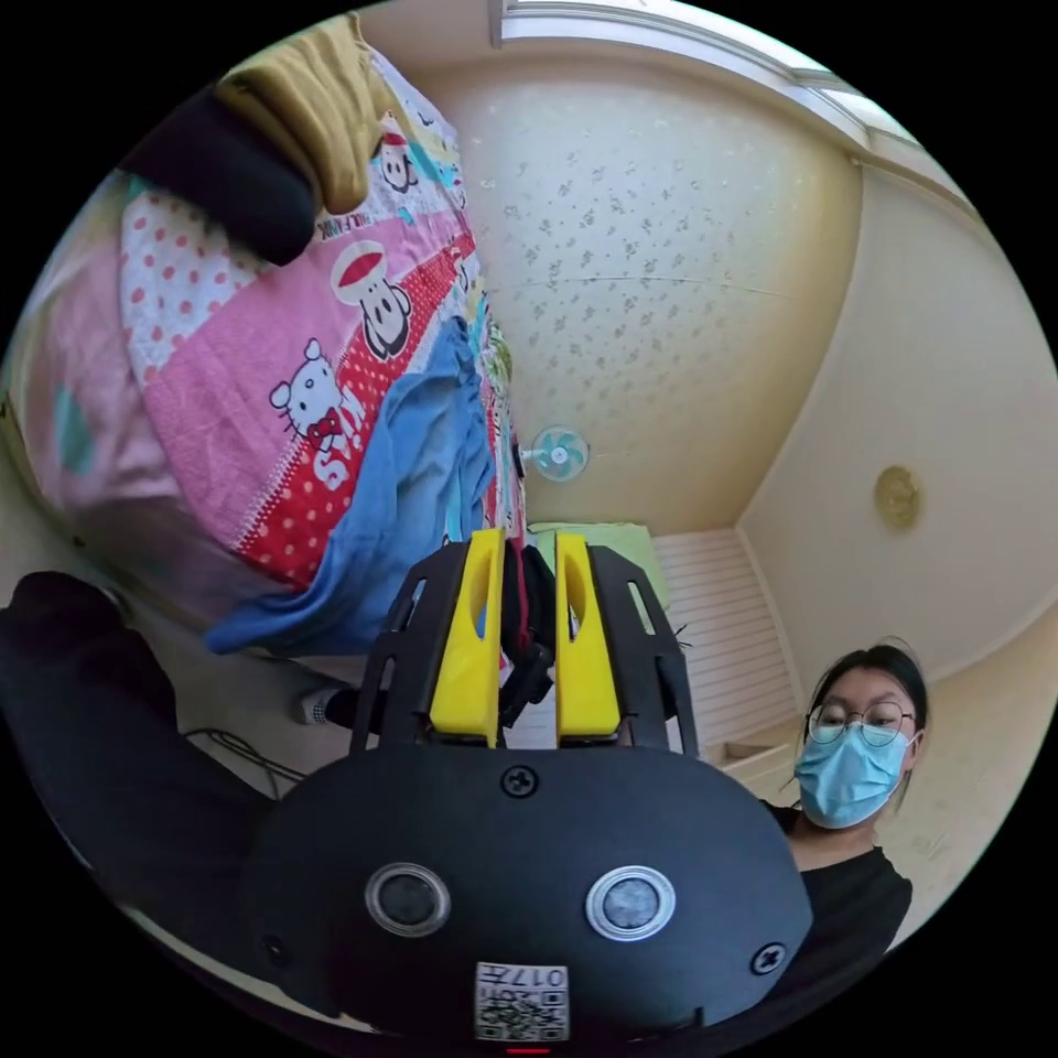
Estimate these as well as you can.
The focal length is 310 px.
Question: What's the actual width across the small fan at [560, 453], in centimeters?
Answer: 34.5 cm wide.

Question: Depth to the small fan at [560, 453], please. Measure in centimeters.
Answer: Approximately 188.0 cm.

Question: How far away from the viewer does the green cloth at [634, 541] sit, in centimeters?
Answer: The depth is 276.1 cm.

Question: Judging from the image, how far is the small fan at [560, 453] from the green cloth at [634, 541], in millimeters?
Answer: That's roughly 1276 mm.

